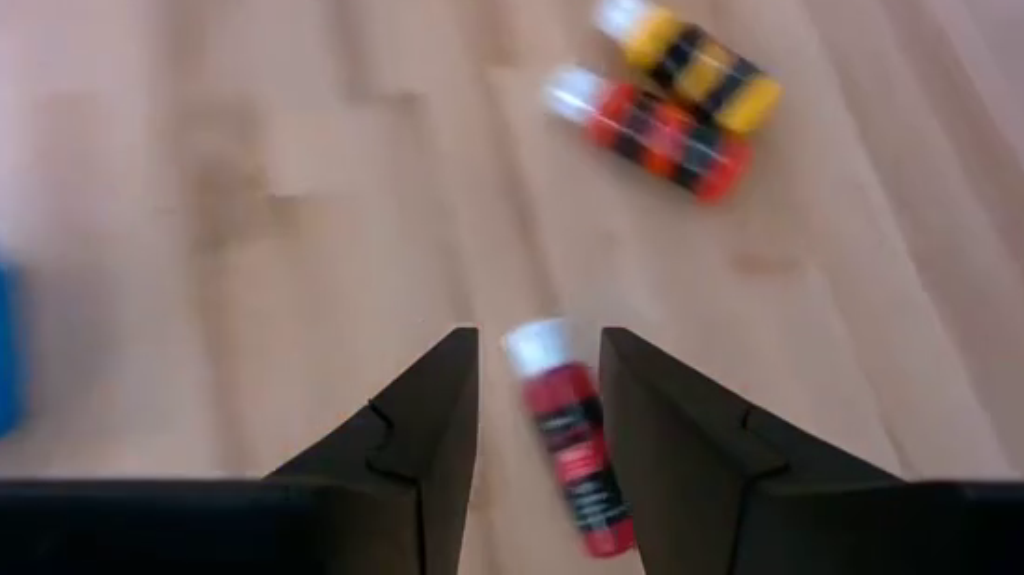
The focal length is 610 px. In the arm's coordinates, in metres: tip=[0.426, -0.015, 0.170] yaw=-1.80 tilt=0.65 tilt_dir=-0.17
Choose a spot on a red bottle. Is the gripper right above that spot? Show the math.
Red bottle: pixel (555, 378)
Going straight down, the gripper lands at: (532, 397)
Offset right in the picture ≈ 0.010 m
Offset up in the picture ≈ 0.007 m
Picture right, in the arm's axes = (cos(yaw), sin(yaw)) = (cos(-1.80), sin(-1.80)) = (-0.227, -0.974)
Picture up, in the arm's axes = (-sin(yaw), cos(yaw)) = (0.974, -0.227)
Move = offset right × picture right + offset up × picture up = 0.010 × (-0.227, -0.974) + 0.007 × (0.974, -0.227) = (0.005, -0.011) m
Goal = tip + move = (0.426, -0.015) + (0.005, -0.011) = (0.431, -0.026) m
Distance to move = √(0.005² + (-0.011)²) = 0.012 m
Lined up (within 0.02 m)? 0.012 < 0.02, so yes
